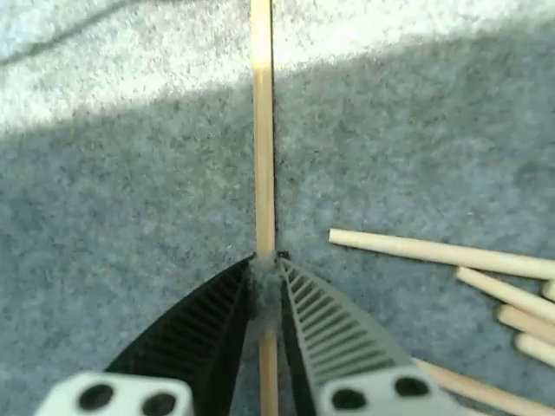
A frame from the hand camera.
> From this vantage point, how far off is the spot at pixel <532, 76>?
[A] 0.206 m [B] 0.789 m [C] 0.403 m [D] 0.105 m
D
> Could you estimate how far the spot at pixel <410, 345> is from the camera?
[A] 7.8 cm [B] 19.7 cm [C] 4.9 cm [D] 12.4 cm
D
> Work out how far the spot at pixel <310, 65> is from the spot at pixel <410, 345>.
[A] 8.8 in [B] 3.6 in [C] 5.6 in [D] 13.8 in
B
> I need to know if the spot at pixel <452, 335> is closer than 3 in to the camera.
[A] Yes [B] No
B
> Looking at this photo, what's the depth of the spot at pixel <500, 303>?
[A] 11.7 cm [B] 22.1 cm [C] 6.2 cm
A
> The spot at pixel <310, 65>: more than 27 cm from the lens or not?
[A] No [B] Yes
A
